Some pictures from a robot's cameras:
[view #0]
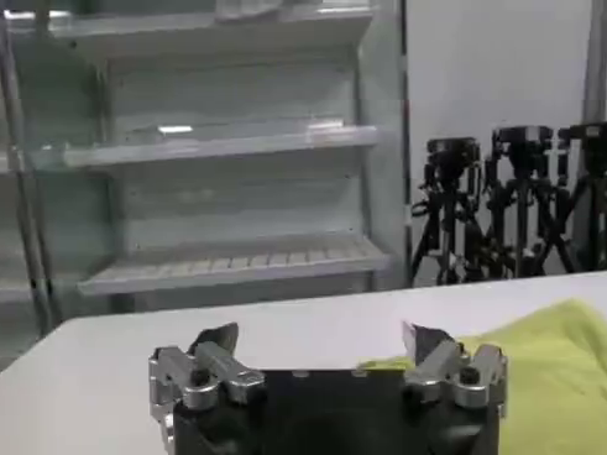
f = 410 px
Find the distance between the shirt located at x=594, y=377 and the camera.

38cm.

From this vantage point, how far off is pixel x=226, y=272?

116cm.

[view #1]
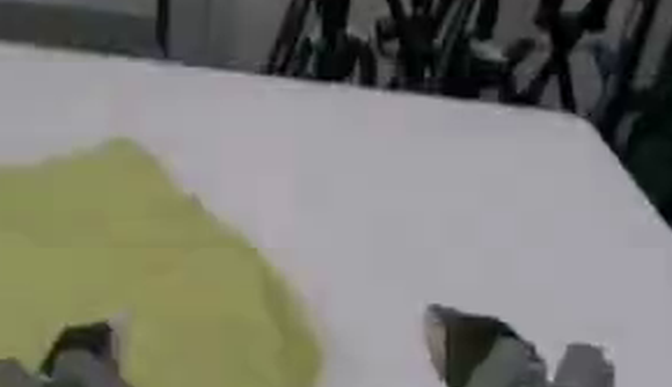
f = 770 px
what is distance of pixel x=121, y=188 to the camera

50cm.

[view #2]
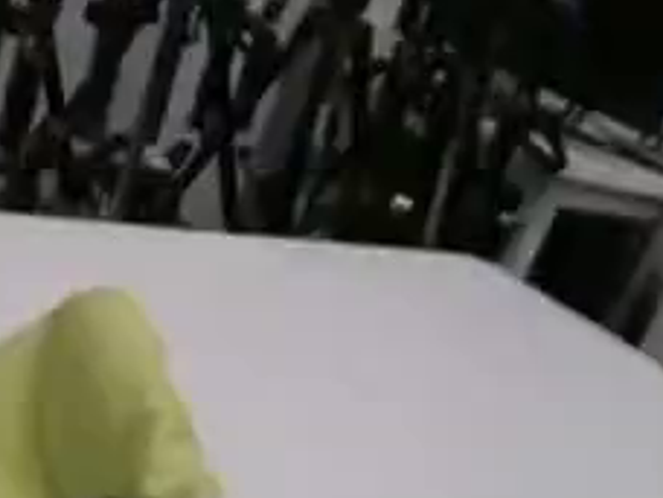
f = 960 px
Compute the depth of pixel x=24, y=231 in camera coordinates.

54cm.

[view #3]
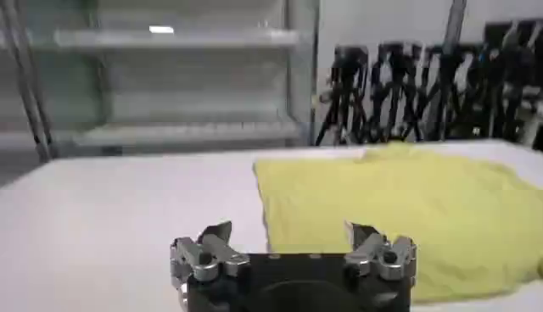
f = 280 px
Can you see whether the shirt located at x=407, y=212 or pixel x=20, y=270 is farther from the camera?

The shirt located at x=407, y=212.

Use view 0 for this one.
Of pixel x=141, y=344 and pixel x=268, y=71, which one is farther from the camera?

Pixel x=268, y=71.

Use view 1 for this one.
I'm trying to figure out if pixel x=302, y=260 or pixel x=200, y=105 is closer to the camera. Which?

Pixel x=302, y=260.

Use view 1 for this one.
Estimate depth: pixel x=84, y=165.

51cm.

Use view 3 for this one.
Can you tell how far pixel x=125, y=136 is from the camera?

107cm.

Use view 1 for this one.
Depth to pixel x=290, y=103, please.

67cm.

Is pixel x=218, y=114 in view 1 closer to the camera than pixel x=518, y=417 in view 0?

No.

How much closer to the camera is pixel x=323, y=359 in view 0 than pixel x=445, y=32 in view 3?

123cm.

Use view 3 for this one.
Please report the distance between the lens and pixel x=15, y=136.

102cm.

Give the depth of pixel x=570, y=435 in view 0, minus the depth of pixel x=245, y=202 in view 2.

-123cm.

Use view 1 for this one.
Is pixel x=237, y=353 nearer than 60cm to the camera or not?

Yes.

